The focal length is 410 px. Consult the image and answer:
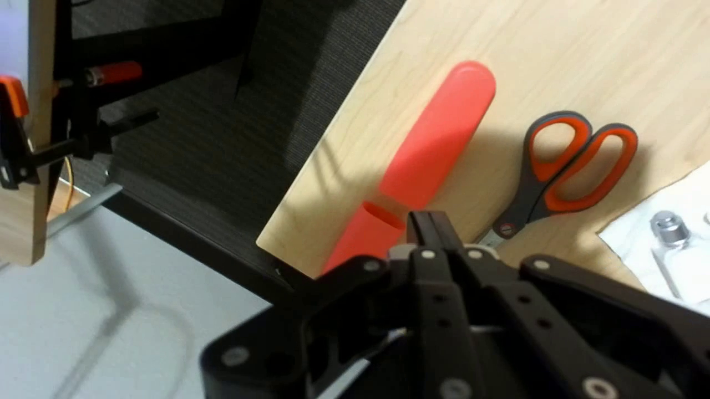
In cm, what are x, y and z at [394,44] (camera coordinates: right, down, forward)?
(2.6, -11.0, 28.8)

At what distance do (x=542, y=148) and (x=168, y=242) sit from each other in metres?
1.31

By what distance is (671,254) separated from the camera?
0.31 metres

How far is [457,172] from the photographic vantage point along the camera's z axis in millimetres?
323

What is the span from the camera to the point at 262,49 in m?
1.10

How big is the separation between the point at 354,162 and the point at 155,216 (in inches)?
49.70

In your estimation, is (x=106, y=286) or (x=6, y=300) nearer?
(x=6, y=300)

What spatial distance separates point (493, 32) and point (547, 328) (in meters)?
0.24

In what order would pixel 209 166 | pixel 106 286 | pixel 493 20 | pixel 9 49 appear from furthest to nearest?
pixel 209 166, pixel 106 286, pixel 9 49, pixel 493 20

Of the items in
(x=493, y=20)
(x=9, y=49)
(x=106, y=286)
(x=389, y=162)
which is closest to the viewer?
(x=493, y=20)

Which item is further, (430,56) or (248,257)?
(248,257)

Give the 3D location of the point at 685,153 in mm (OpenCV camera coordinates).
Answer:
(233, -34, 289)

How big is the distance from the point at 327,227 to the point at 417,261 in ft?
0.81

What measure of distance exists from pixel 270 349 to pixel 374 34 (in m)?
1.06

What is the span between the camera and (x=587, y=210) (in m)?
0.32

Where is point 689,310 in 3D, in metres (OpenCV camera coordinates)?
(0.082, 0.027, 0.101)

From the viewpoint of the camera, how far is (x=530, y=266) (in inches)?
4.71

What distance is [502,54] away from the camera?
0.914 ft

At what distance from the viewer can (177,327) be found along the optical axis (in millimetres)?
1144

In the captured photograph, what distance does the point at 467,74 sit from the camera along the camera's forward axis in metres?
0.27

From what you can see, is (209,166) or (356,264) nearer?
(356,264)

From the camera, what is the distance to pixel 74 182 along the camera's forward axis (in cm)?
140.4

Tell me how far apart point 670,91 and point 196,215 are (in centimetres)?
135.1
